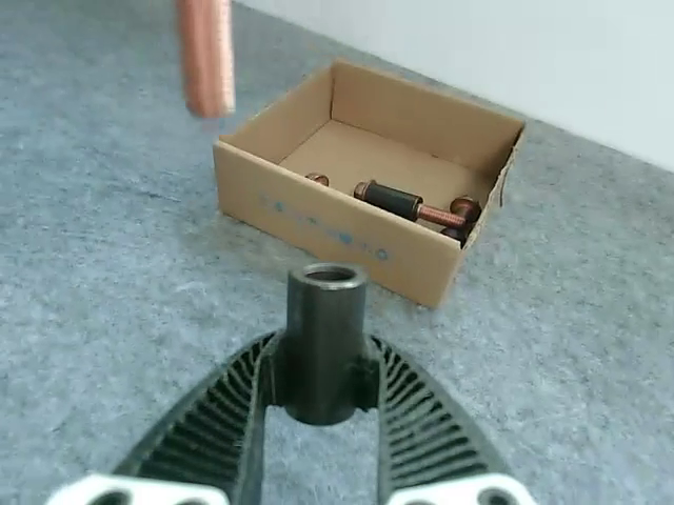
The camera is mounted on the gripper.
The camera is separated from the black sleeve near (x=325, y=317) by four inches.
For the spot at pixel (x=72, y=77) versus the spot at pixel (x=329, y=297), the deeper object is the spot at pixel (x=72, y=77).
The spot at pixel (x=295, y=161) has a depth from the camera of fourteen inches.
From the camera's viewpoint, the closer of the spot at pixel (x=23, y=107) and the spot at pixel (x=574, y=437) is the spot at pixel (x=574, y=437).
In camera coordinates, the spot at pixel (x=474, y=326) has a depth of ten inches.
